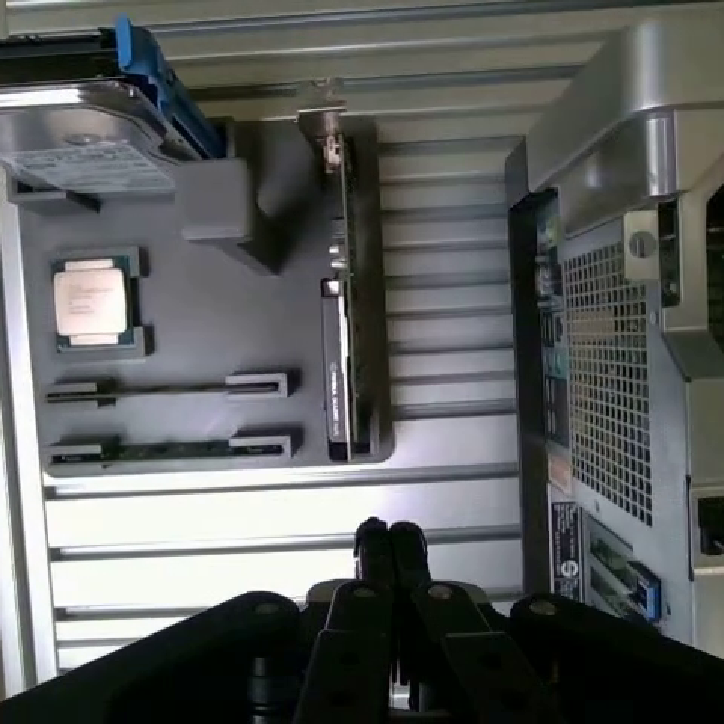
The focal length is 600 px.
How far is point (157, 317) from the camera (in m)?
0.356
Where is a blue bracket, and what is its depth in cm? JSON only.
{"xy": [141, 59], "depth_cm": 20.0}
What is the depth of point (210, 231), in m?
0.218
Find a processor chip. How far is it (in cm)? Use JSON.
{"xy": [91, 293], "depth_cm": 34.3}
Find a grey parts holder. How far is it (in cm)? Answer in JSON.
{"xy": [231, 312], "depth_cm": 35.4}
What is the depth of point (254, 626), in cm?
9.5
